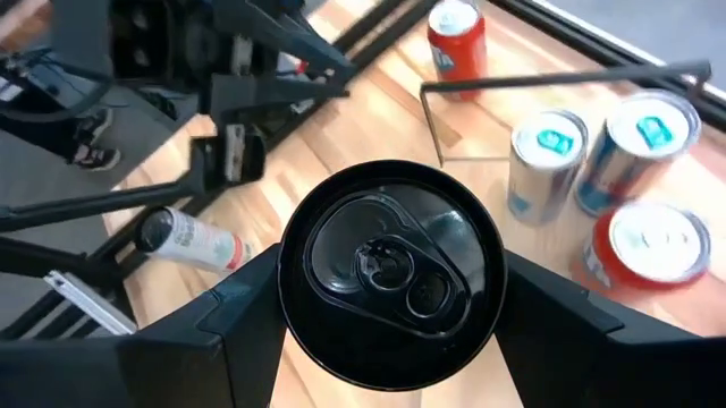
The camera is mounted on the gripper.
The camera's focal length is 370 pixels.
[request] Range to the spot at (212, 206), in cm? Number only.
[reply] 59.2
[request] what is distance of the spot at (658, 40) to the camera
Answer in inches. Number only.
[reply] 19.7
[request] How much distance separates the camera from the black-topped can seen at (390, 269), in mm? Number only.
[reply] 89
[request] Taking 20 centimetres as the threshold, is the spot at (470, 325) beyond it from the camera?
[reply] no
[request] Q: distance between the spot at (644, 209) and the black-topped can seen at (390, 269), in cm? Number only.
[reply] 23.7
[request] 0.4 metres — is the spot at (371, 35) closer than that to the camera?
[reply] no
